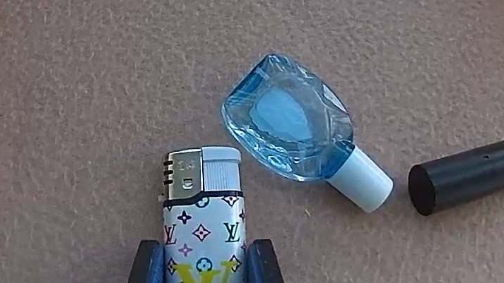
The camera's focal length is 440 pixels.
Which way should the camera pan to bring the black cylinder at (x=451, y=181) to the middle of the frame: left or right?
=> Right.
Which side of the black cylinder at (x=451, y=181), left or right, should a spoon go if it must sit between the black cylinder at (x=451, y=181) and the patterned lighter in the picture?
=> Left.
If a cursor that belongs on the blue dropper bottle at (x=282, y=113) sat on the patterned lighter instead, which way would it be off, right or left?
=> Left.
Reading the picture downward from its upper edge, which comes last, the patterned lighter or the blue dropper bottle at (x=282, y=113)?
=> The patterned lighter.
